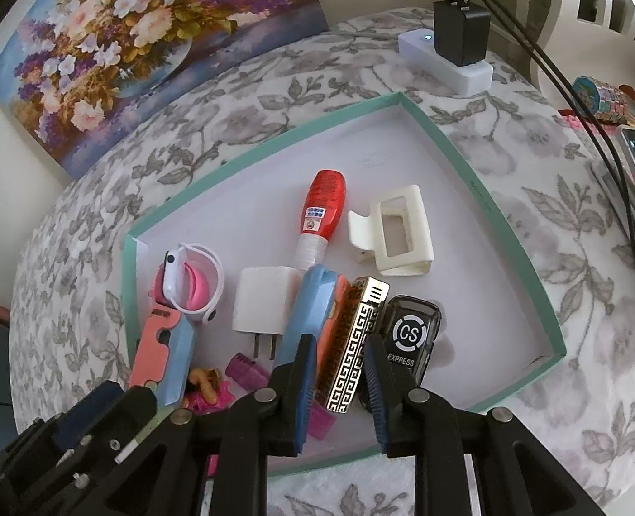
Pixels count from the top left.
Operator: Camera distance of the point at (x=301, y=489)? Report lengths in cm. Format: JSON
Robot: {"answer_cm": 14.2}
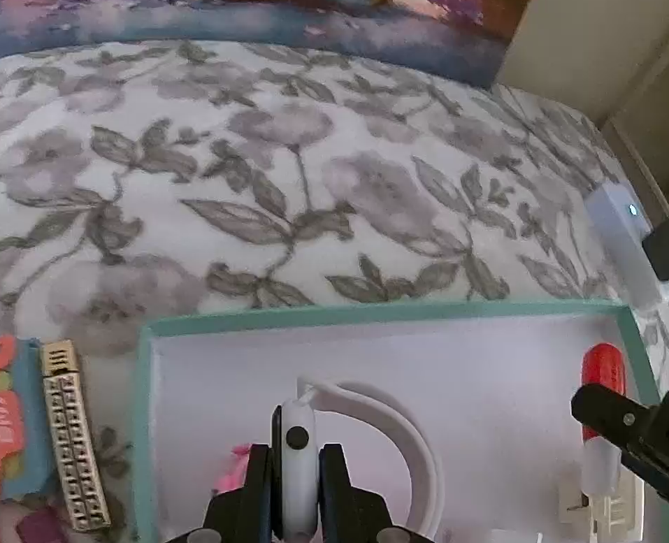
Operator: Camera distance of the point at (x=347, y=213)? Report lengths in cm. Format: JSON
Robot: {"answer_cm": 25.2}
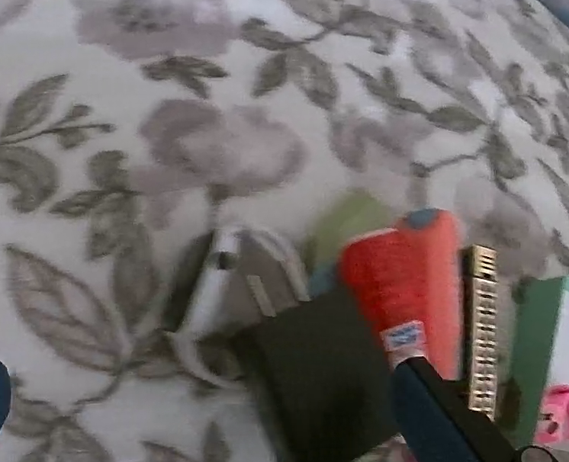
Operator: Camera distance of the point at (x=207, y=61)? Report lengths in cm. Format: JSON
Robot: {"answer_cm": 20.3}
